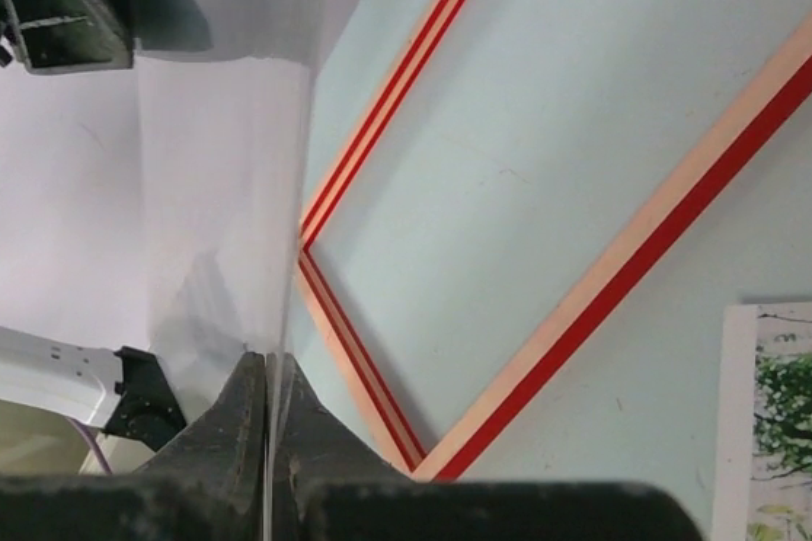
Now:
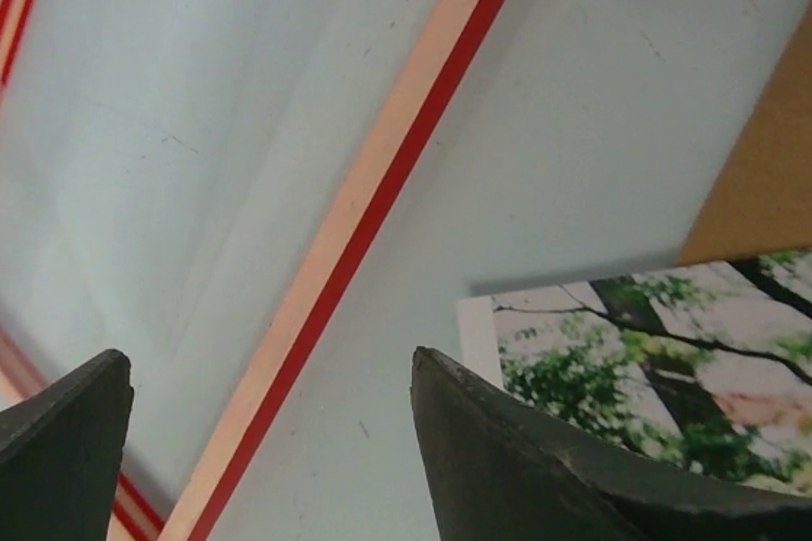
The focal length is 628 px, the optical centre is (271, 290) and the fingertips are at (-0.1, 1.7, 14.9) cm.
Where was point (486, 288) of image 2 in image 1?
[755, 299]
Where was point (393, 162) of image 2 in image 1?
[689, 194]
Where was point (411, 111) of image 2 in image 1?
[712, 157]
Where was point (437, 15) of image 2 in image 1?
[754, 85]
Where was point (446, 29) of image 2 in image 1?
[759, 96]
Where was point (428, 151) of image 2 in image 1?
[729, 189]
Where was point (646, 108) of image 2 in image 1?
out of view
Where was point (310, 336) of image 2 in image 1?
[590, 321]
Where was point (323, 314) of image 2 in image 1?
[605, 307]
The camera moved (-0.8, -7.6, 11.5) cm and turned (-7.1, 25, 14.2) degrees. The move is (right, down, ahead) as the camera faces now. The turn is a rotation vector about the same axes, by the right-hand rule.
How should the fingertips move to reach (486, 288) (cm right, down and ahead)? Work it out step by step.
In image 1: (755, 299)
Lens distortion: small
Without the rotation = (755, 299) rotated by (7.1, -25, -14.2) degrees = (399, 158)
Disparity in y = 158 - 288 = -130 px
Pixels from centre = 158 - 290 = -132 px
Depth = (focal length * move down - pixels from centre * move ahead) / disparity = (628 * (-7.6) - (-132) * 11.5) / (-130) = (-4772.8 - (-1518)) / (-130) = -3254.8 / (-130) = 25.0 cm
Right of the camera = (x - centre x) * depth / focal length = (486 - 271) * 25.0 / 628 = 8.6 cm
Down from the camera = (y - centre y) * depth / focal length = (288 - 290) * 25.0 / 628 = -0.1 cm
From the fingertips = (right, down, depth) - fingertips = (8.6, -0.1, 25.0) - (-0.1, 1.7, 14.9) = (8.7, -1.8, 10.1) cm
Between the fingers? no
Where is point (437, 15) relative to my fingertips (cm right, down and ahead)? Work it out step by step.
In image 1: (754, 85)
Lens distortion: too large to triangulate
Depth ~ 23.9 cm
Right of the camera ~ 6.4 cm
Down from the camera ~ -10.6 cm
From the fingertips = (right, down, depth) - fingertips = (6.4, -10.6, 23.9) - (-0.1, 1.7, 14.9) = (6.5, -12.3, 9.0) cm
Between the fingers? no
